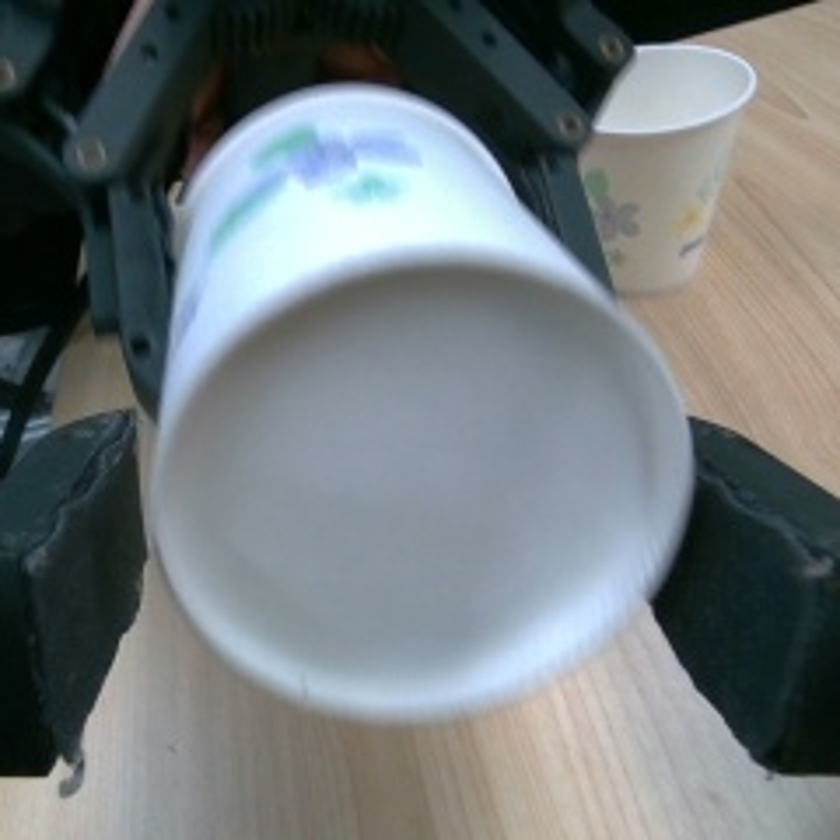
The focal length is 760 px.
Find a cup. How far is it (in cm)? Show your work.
Position in the image: (341, 428)
Edge pixels: (177, 591), (568, 256)
Apparent size = √((568 − 177)² + (591 − 256)²) = 515 px
True size ≈ 5.3 cm
Depth = focal length × true size ÷ apparent size = 760 × 5.3 ÷ 515 = 7.8 cm
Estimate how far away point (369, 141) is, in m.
0.10
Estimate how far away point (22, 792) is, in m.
0.23
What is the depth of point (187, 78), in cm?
14.5
